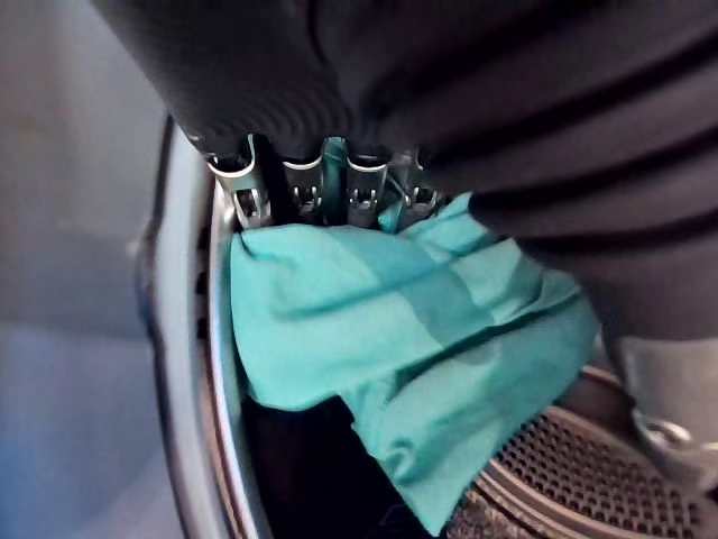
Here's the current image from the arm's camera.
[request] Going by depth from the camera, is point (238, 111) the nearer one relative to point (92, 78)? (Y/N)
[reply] Y
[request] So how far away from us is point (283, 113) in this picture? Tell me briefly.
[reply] The depth is 7.2 cm.
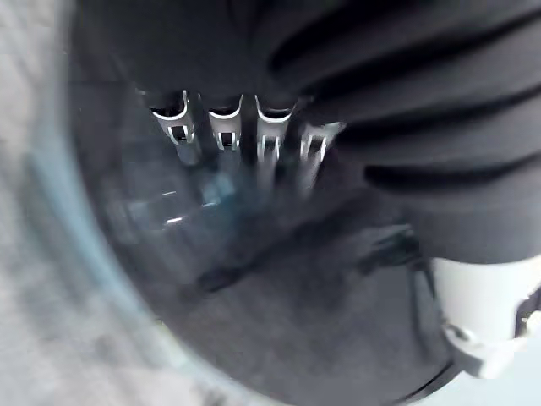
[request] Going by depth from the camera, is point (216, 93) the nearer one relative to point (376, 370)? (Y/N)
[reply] Y
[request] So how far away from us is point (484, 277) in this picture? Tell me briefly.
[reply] The depth is 9.0 cm.
